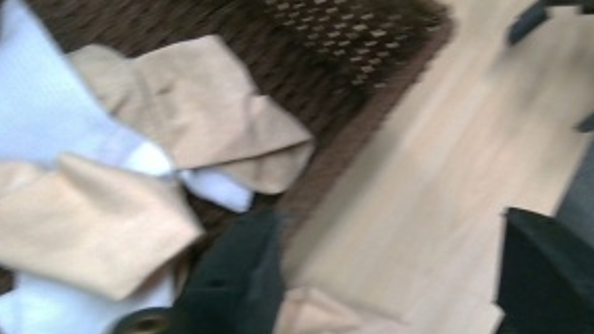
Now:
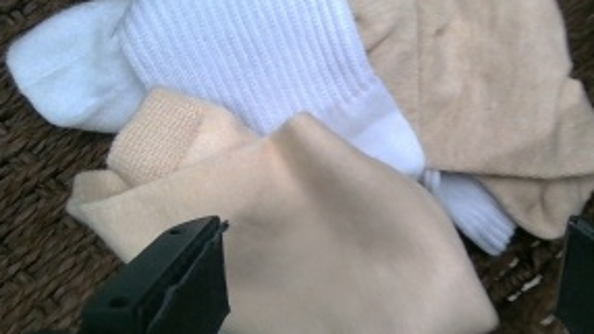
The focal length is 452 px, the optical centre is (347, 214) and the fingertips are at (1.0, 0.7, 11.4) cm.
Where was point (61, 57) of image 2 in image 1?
out of view
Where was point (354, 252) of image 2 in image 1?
[112, 218]
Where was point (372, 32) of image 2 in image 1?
[111, 102]
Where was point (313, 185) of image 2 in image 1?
[84, 190]
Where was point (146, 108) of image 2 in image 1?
out of view
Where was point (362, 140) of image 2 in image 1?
[129, 162]
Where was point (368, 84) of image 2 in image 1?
[117, 130]
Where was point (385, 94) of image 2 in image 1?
[130, 134]
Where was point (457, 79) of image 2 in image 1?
[187, 114]
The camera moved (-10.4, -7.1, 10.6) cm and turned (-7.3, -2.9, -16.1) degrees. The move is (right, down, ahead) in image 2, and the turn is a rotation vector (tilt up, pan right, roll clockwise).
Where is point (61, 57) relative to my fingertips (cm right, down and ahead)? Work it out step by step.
Match in image 1: out of view, so can't triangulate
Estimated depth: about 13.7 cm
Right of the camera = (x - centre x) * depth / focal length = (61 - 347) * 13.7 / 452 = -8.7 cm
Down from the camera = (y - centre y) * depth / focal length = (57 - 214) * 13.7 / 452 = -4.8 cm
Offset = (right, down, depth) - fingertips = (-8.7, -4.8, 13.7) - (1.0, 0.7, 11.4) = (-9.7, -5.5, 2.3) cm
Between the fingers? no
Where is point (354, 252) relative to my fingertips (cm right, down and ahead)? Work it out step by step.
Match in image 1: (112, 218)
Lens distortion: small
With the camera's turn undone = (112, 218) rotated by (7.3, 2.9, 16.1) degrees = (153, 100)
Shift in x = 153 - 354 = -201 px
Pixels from centre = 153 - 347 = -194 px
Depth = (focal length * move right - pixels from centre * move ahead) / shift = (452 * (-10.4) - (-194) * 10.6) / (-201) = (-4700.8 - (-2056.4)) / (-201) = -2644.4 / (-201) = 13.2 cm
Right of the camera = (x - centre x) * depth / focal length = (354 - 347) * 13.2 / 452 = 0.2 cm
Down from the camera = (y - centre y) * depth / focal length = (252 - 214) * 13.2 / 452 = 1.1 cm
Offset = (right, down, depth) - fingertips = (0.2, 1.1, 13.2) - (1.0, 0.7, 11.4) = (-0.8, 0.4, 1.8) cm
Between the fingers? no
